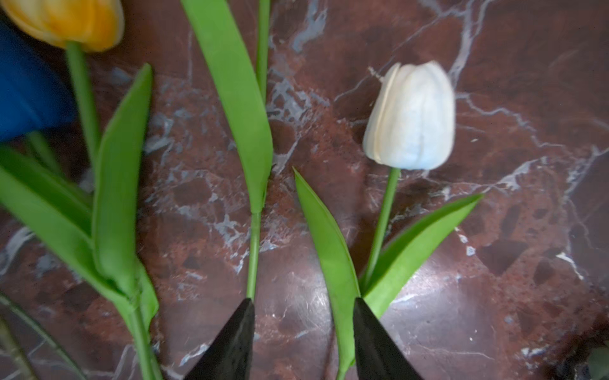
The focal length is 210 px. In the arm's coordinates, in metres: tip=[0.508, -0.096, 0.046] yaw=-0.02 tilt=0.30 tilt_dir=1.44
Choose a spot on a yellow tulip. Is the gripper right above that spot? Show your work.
Yellow tulip: pixel (58, 21)
Going straight down, the gripper lands at: (299, 269)
Gap right in the picture ≈ -0.088 m
Gap up in the picture ≈ 0.109 m
Picture right, in the arm's axes = (cos(yaw), sin(yaw)) = (cos(-0.02), sin(-0.02)) = (1.000, -0.020)
Picture up, in the arm's axes = (-sin(yaw), cos(yaw)) = (0.020, 1.000)
Move = gap right × picture right + gap up × picture up = -0.088 × (1.000, -0.020) + 0.109 × (0.020, 1.000) = (-0.086, 0.111) m
New position = tip + move = (0.508, -0.096) + (-0.086, 0.111) = (0.422, 0.015) m
Length of the move = √((-0.086)² + 0.111²) = 0.140 m
Lined up (within 0.02 m)? 0.140 ≥ 0.02, so no
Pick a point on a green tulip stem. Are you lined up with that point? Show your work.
Green tulip stem: pixel (254, 240)
Going straight down, the gripper lands at: (299, 269)
Gap right in the picture ≈ -0.025 m
Gap up in the picture ≈ 0.018 m
Picture right, in the arm's axes = (cos(yaw), sin(yaw)) = (cos(-0.02), sin(-0.02)) = (1.000, -0.020)
Picture up, in the arm's axes = (-sin(yaw), cos(yaw)) = (0.020, 1.000)
Move = gap right × picture right + gap up × picture up = -0.025 × (1.000, -0.020) + 0.018 × (0.020, 1.000) = (-0.025, 0.018) m
New position = tip + move = (0.508, -0.096) + (-0.025, 0.018) = (0.483, -0.078) m
Length of the move = √((-0.025)² + 0.018²) = 0.031 m
Lined up (within 0.02 m)? 0.031 ≥ 0.02, so no
